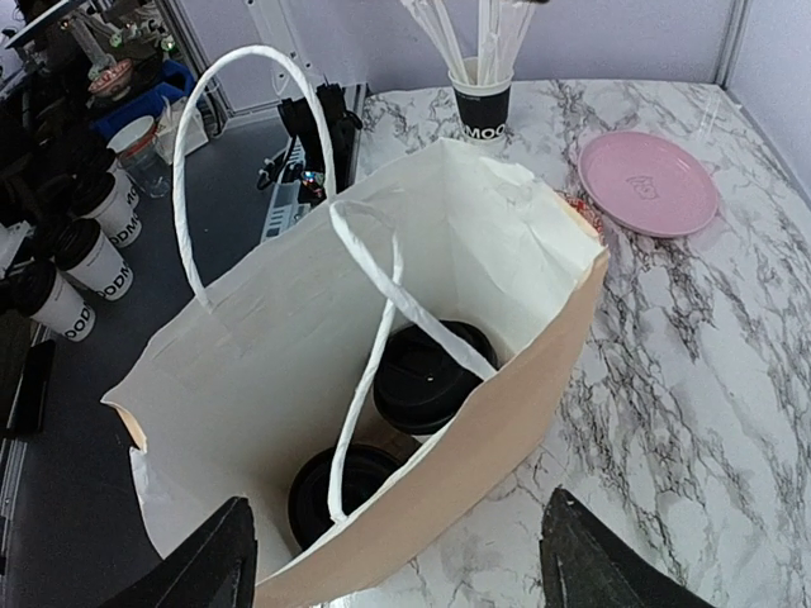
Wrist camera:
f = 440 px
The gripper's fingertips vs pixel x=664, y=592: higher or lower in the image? higher
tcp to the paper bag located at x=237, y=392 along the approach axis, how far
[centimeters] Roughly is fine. 13 cm
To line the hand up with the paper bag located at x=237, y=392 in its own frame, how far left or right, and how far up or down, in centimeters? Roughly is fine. left 9 cm and down 6 cm
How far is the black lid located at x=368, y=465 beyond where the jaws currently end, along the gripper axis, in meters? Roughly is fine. 0.14 m
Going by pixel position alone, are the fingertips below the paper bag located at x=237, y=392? yes
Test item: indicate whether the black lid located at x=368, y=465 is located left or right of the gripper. left
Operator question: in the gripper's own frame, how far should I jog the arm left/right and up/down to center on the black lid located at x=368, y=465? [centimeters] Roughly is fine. left 2 cm and down 13 cm
